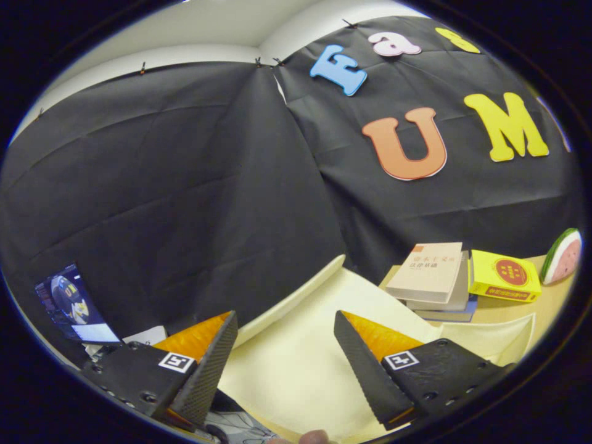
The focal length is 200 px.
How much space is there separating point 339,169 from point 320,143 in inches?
6.41

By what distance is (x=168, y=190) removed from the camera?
1.918 ft

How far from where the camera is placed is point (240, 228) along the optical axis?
2.344ft

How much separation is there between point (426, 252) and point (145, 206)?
36.91 inches

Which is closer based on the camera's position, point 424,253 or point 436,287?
point 436,287

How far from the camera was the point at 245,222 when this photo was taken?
0.720 metres

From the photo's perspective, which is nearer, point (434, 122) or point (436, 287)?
point (436, 287)

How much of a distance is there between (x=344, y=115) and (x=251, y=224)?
2.225 ft

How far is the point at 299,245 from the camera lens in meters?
0.795

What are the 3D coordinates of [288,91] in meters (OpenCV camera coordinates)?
(-0.032, -0.791, 0.827)

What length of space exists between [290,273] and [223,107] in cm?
86.2

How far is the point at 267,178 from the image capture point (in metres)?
0.760

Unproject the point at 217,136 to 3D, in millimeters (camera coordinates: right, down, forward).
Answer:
(-306, -389, 674)

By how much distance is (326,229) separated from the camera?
0.840m

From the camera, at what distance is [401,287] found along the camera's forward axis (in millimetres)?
399

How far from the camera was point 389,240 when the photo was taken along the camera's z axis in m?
0.810

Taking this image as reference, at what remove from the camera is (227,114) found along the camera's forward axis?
692 millimetres

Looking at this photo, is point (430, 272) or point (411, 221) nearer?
point (430, 272)

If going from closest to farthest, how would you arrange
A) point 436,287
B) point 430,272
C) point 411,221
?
point 436,287 < point 430,272 < point 411,221

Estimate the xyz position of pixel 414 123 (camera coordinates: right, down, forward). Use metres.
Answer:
(0.463, -0.444, 0.575)

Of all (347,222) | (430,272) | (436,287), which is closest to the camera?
(436,287)

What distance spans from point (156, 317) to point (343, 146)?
114.1cm

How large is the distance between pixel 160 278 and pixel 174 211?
0.945ft
